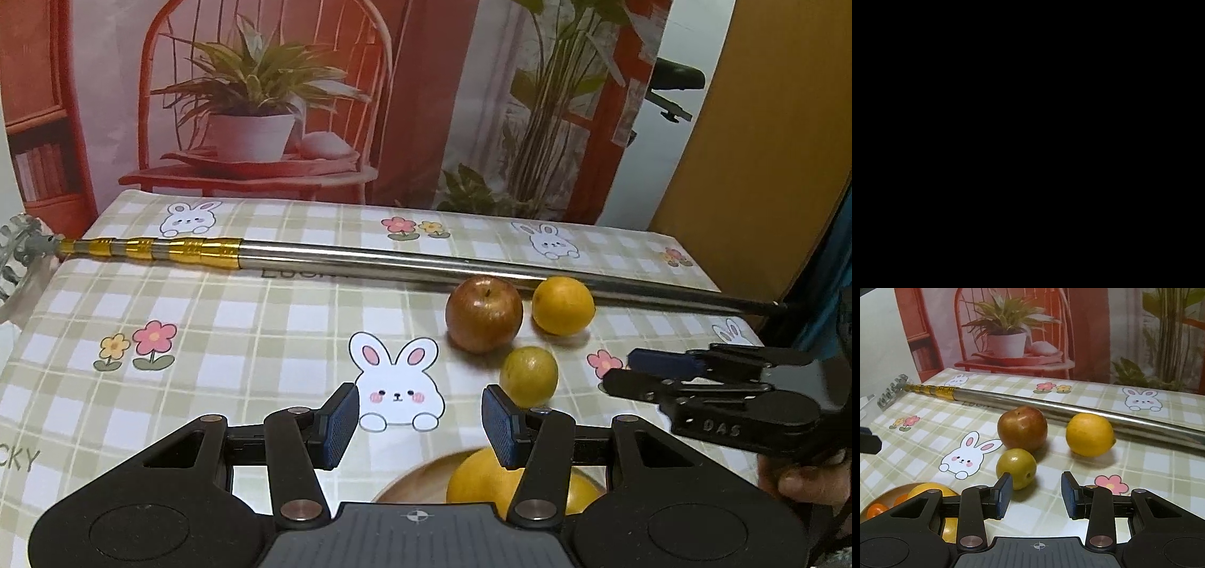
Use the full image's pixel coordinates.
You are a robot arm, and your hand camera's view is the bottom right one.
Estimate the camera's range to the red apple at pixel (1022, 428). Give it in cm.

27.5 cm.

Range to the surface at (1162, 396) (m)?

0.376 m.

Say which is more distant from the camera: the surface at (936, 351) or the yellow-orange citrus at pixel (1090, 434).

The surface at (936, 351).

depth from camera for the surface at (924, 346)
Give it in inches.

32.0 in.

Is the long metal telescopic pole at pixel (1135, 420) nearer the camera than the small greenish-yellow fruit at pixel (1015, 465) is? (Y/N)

N.

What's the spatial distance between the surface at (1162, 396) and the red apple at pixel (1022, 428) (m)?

0.293 m.

